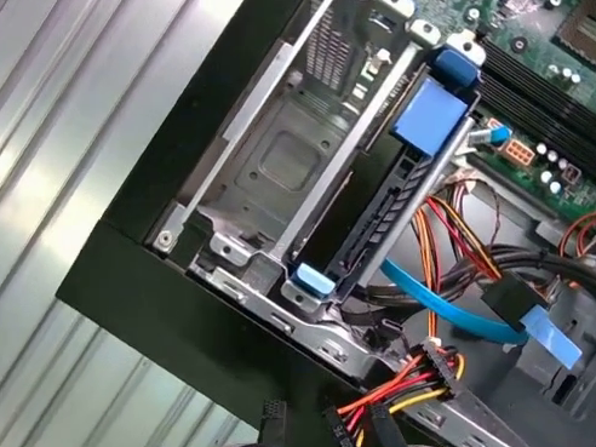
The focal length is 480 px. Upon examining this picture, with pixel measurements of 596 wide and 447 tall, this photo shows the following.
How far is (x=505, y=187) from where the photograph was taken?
350mm

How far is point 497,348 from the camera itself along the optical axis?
1.149ft

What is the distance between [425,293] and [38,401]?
11.99 inches

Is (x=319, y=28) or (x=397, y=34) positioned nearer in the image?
(x=397, y=34)

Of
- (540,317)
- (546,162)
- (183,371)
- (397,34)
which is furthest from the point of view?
(546,162)

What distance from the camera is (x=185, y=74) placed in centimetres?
35.9

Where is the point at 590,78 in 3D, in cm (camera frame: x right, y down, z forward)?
(20.8, -10.3, 34.2)

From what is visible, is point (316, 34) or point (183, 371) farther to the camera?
point (316, 34)

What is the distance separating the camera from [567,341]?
163 millimetres

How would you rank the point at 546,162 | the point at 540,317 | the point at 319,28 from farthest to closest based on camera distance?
the point at 546,162, the point at 319,28, the point at 540,317

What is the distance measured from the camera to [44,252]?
1.176 ft

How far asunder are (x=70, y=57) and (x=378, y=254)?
0.287m

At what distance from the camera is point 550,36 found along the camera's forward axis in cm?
34.2

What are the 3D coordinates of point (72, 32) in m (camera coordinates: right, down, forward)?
(-0.169, -0.143, 0.357)

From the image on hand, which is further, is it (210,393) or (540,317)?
(210,393)

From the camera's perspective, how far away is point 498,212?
0.352 meters

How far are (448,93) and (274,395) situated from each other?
0.462ft

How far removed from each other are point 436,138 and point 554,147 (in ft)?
0.599

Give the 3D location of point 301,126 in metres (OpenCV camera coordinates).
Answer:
(0.002, -0.071, 0.355)

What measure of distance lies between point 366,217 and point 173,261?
0.081 meters

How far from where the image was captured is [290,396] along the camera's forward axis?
18.4 centimetres

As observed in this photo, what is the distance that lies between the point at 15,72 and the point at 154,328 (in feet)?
0.916

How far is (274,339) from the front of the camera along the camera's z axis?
18.4 centimetres
